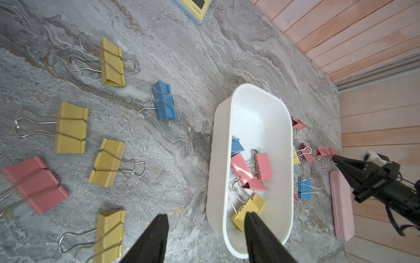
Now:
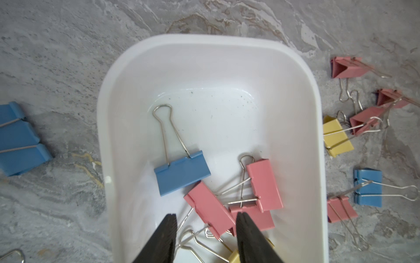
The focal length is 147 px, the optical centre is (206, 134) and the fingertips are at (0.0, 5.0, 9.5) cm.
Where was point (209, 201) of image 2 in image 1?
[242, 164]
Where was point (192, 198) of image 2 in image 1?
[233, 161]
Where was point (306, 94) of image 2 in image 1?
[287, 127]
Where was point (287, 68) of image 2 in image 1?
[281, 110]
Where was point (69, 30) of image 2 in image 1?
[194, 63]
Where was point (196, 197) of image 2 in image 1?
[235, 161]
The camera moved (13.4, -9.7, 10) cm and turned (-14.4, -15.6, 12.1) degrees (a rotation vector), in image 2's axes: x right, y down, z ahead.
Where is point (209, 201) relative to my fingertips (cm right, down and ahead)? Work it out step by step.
In image 1: (242, 164)
Lens distortion: small
With the camera's turn undone = (242, 164) rotated by (14.4, 15.6, -12.1) degrees = (290, 114)
Shift in y = 114 - 201 = -87 px
Pixels from centre = 114 - 134 = -20 px
Depth = (focal length * move down - pixels from centre * move ahead) / shift = (147 * (-9.7) - (-20) * 10) / (-87) = (-1425.9 - (-200)) / (-87) = -1225.9 / (-87) = 14.1 cm
Right of the camera ~ 0.3 cm
Down from the camera ~ 5.9 cm
From the fingertips = (right, down, depth) - fingertips = (0.3, 5.9, 14.1) - (0.0, 5.0, 9.5) = (0.3, 0.9, 4.6) cm
Between the fingers? no
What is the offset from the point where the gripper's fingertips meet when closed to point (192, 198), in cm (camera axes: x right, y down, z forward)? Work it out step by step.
In image 1: (233, 161)
Lens distortion: small
With the camera's turn undone = (233, 161) rotated by (14.4, 15.6, -12.1) degrees = (279, 113)
Shift in x = 279 - 192 = 87 px
Pixels from centre = 279 - 206 = 73 px
Depth = (focal length * move right - pixels from centre * move ahead) / shift = (147 * 13.4 - 73 * 10) / 87 = (1969.8 - 730) / 87 = 1239.8 / 87 = 14.3 cm
Right of the camera ~ -1.3 cm
Down from the camera ~ 5.8 cm
From the fingertips = (right, down, depth) - fingertips = (-1.3, 5.8, 14.3) - (0.0, 5.0, 9.5) = (-1.3, 0.8, 4.8) cm
Between the fingers? no
